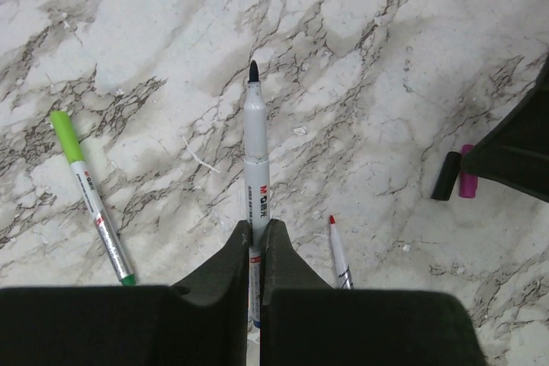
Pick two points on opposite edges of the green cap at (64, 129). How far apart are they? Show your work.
Physical size ≈ 4.1 cm
Edges: (56, 110), (77, 160)
Size in pixels = √((77 − 56)² + (160 − 110)²) = 54 px
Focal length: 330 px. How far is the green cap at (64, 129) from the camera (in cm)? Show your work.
Distance = focal length × physical size / size in pixels = 330 × 4.1 / 54 = 25.1 cm
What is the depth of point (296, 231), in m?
0.251
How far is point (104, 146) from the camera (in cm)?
25.5
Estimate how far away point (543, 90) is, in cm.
16.4
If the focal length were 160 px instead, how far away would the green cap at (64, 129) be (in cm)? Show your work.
Distance = focal length × physical size / size in pixels = 160 × 4.1 / 54 = 12.1 cm
